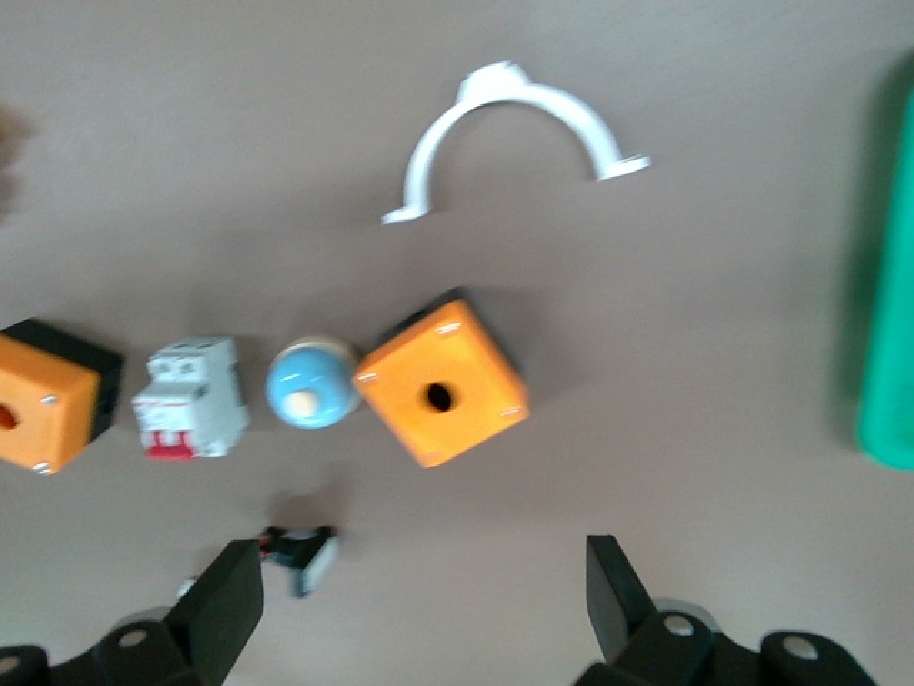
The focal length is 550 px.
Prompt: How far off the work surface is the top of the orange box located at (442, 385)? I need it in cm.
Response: 6.3 centimetres

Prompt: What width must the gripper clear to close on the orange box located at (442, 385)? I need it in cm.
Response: 8.2 centimetres

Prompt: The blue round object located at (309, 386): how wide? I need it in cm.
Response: 5.7 centimetres

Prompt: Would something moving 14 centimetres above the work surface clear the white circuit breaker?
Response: Yes

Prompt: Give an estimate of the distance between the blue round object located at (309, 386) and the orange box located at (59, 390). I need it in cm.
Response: 16.4 centimetres

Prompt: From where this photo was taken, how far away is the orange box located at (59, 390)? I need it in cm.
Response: 36.0 centimetres

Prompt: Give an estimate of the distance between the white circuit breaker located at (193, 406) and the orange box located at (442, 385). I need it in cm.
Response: 16.1 centimetres

